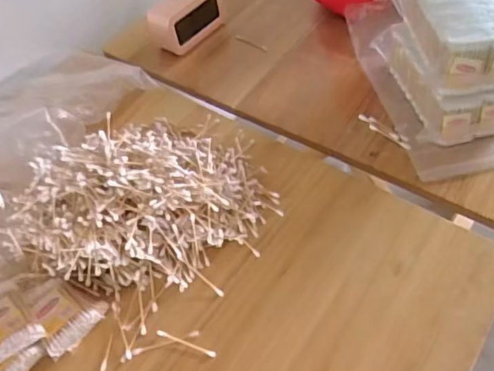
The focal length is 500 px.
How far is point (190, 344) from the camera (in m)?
0.540
